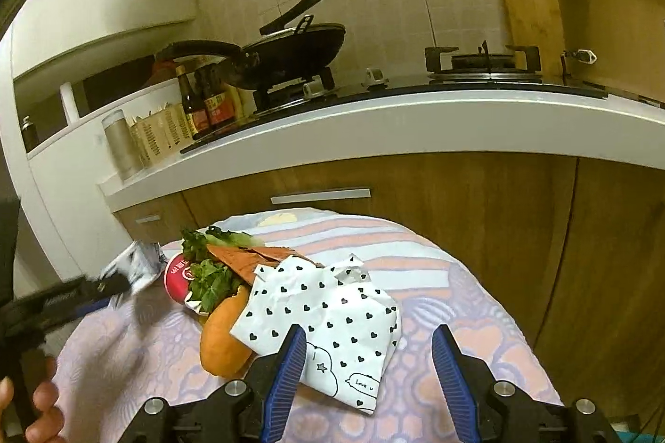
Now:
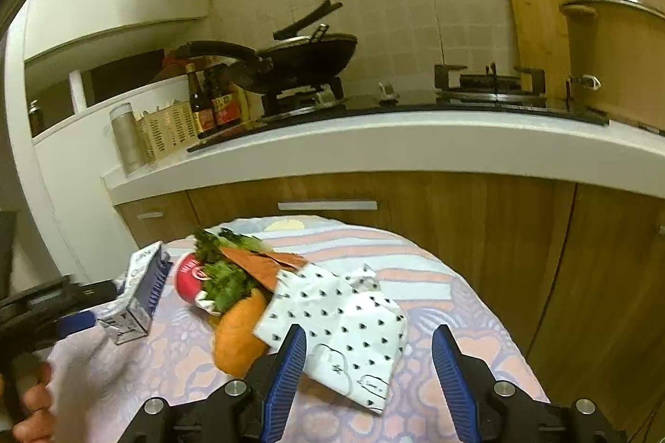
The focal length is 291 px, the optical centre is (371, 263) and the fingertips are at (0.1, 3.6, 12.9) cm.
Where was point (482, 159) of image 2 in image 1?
[477, 137]
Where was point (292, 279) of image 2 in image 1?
[270, 274]
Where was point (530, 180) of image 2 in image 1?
[528, 156]
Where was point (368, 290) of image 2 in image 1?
[355, 281]
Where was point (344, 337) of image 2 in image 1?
[330, 332]
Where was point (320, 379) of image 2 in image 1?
[304, 379]
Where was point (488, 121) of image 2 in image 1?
[481, 97]
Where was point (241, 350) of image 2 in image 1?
[228, 351]
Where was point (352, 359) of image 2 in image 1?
[338, 356]
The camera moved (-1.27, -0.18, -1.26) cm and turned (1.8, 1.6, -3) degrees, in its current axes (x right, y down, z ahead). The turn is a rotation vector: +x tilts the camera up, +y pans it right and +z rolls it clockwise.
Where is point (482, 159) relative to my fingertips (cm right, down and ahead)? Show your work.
Match in image 1: (477, 137)
Lens distortion: too large to triangulate
Estimated depth ~ 26.1 cm
Right of the camera ~ 11.0 cm
Down from the camera ~ -10.3 cm
From the fingertips = (right, down, depth) - fingertips = (11.0, -10.3, 26.1) - (0.1, 3.6, 12.9) = (10.9, -13.9, 13.2) cm
Between the fingers? no
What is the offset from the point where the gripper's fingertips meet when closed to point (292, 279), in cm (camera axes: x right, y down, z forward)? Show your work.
Match in image 1: (270, 274)
Lens distortion: small
Without the rotation = (270, 274) rotated by (-1.8, -1.6, 3) degrees = (260, 278)
Disparity in x = 260 - 292 = -32 px
Pixels from centre = 260 - 371 = -111 px
Depth = (focal length * move right - pixels from centre * move ahead) / disparity = (291 * (-1.27) - (-111) * (-1.26)) / (-32) = (-369.57 - 139.86) / (-32) = -509.43 / (-32) = 15.9 cm
Right of the camera = (x - centre x) * depth / focal length = (292 - 371) * 15.9 / 291 = -4.3 cm
Down from the camera = (y - centre y) * depth / focal length = (279 - 263) * 15.9 / 291 = 0.9 cm
From the fingertips = (right, down, depth) - fingertips = (-4.3, 0.9, 15.9) - (0.1, 3.6, 12.9) = (-4.4, -2.7, 3.0) cm
Between the fingers? no
